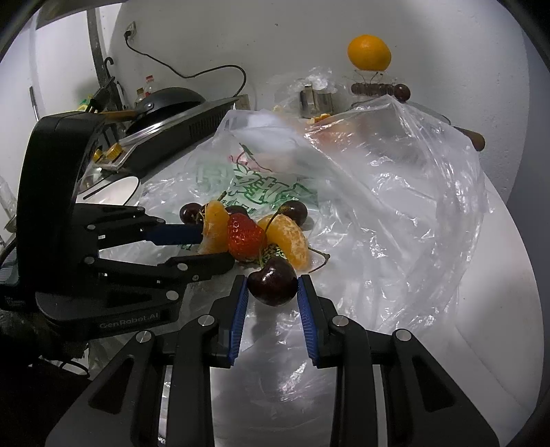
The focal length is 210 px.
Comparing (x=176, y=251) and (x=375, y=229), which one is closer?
(x=375, y=229)

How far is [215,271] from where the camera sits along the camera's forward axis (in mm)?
149

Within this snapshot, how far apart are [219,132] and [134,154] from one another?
0.802 ft

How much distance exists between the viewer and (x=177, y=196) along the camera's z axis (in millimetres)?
258

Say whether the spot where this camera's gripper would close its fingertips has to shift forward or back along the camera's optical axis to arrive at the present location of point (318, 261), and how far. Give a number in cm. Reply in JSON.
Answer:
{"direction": "forward", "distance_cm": 2.4}

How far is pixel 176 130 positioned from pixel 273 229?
394mm

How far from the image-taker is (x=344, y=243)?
0.15 m

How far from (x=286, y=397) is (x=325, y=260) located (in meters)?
0.10

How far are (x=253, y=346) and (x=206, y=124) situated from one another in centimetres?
52.3

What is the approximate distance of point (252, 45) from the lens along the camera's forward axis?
0.48m

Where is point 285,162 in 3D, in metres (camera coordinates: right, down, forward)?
(0.013, -0.061, 0.202)

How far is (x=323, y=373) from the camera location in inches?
3.76

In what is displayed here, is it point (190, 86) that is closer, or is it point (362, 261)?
point (362, 261)

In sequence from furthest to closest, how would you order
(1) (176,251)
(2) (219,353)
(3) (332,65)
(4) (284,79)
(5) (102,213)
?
(4) (284,79) > (3) (332,65) > (1) (176,251) > (5) (102,213) > (2) (219,353)

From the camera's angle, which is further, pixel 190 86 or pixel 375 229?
pixel 190 86

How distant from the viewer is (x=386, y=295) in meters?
0.11

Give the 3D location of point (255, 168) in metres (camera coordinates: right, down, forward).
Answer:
(-0.019, -0.063, 0.232)

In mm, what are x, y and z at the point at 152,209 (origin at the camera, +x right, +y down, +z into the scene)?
(-157, -20, 246)

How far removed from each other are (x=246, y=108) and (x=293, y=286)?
0.69 metres

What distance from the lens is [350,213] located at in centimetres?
15.5

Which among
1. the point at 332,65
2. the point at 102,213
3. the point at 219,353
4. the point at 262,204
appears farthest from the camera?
the point at 332,65

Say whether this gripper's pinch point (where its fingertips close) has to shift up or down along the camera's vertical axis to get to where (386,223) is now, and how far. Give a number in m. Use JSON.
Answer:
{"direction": "up", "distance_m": 0.037}

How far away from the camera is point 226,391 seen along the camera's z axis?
94 mm

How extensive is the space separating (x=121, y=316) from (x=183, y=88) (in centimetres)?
68.9

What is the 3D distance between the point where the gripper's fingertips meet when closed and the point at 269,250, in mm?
34

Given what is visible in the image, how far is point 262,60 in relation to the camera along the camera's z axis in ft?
1.66

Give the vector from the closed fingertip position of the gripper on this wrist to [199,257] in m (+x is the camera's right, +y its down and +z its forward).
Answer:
(-0.052, -0.014, 0.011)
